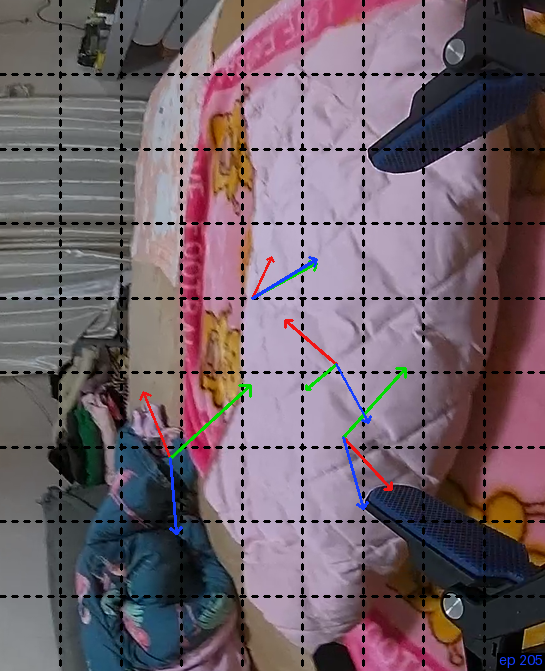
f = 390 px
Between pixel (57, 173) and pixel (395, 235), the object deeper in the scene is pixel (57, 173).
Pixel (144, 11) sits 140.5 cm from the camera.
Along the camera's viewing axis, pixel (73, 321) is 264.0 cm out.
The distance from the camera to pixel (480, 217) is 20.3 cm.
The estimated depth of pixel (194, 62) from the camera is 86.1 cm.
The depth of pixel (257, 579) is 35.5 cm.
